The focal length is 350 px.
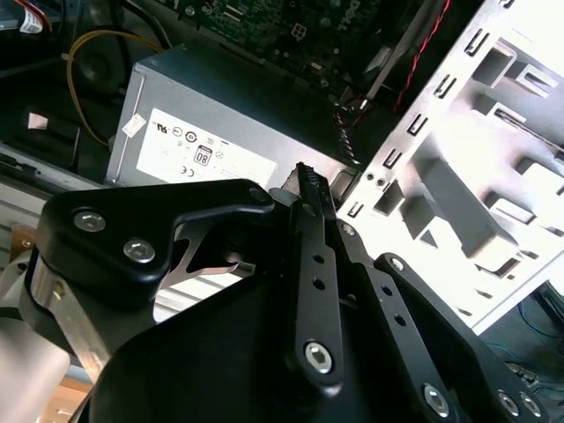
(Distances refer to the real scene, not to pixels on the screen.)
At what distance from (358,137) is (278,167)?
0.239 feet

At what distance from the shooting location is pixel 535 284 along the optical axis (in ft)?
1.514

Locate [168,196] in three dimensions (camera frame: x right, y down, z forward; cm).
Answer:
(-3.1, -0.3, 9.6)

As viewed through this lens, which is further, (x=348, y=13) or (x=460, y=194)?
(x=460, y=194)

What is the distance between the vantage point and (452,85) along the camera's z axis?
0.169m

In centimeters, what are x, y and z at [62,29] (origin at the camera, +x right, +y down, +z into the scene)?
(-18.2, -14.9, 28.7)

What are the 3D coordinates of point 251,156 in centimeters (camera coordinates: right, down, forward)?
(-1.8, -3.1, 20.9)

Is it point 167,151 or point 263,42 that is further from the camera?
point 263,42

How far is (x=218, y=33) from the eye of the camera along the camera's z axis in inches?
11.95

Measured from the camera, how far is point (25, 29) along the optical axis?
9.88 inches

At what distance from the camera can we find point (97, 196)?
0.279ft

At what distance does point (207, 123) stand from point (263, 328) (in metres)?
0.149

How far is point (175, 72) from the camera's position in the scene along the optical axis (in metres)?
0.199

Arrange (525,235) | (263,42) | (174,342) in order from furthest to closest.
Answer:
(525,235) → (263,42) → (174,342)

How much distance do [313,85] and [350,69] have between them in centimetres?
7.2

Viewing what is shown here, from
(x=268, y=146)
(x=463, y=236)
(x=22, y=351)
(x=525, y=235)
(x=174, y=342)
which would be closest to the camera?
(x=174, y=342)

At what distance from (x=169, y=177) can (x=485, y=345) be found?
18.6 cm

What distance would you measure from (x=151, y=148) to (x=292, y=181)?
0.331 feet

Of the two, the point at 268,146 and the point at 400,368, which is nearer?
the point at 400,368

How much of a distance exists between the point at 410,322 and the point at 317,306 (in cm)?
2.7

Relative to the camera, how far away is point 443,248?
0.431 meters

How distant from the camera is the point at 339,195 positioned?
0.218 metres

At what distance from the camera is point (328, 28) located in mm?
295
